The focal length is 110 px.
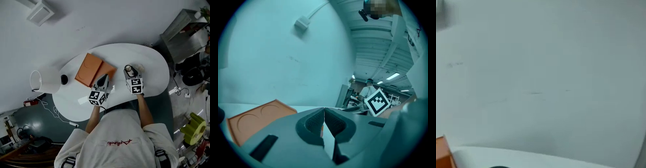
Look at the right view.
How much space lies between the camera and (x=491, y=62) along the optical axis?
349mm

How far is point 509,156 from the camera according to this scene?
267mm

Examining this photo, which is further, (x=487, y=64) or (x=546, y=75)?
(x=546, y=75)

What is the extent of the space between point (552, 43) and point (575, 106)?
23.0cm

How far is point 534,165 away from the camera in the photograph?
239 mm

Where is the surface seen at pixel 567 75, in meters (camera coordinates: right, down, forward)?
(0.093, -0.031, 0.416)

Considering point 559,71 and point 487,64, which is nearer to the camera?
point 487,64

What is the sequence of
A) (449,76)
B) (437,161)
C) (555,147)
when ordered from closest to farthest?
(437,161), (449,76), (555,147)

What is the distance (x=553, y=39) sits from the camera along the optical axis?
1.337ft

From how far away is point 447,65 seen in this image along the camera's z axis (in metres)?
0.307

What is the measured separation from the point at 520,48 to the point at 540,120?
252mm

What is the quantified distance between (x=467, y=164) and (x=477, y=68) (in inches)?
12.28

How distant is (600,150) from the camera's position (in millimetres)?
458

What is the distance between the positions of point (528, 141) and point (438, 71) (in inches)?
16.86

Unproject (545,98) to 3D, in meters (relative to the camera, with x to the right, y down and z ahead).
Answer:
(0.016, 0.049, 0.392)

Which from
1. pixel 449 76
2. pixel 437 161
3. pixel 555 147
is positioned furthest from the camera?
pixel 555 147

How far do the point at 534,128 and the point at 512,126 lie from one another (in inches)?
3.16

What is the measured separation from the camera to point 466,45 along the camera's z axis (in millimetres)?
329

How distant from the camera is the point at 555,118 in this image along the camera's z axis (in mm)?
399

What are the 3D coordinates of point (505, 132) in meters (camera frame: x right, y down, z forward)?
(-0.121, 0.170, 0.349)

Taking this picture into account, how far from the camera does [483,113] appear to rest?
0.333 meters

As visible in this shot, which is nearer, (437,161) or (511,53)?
(437,161)

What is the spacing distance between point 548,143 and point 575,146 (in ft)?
0.415
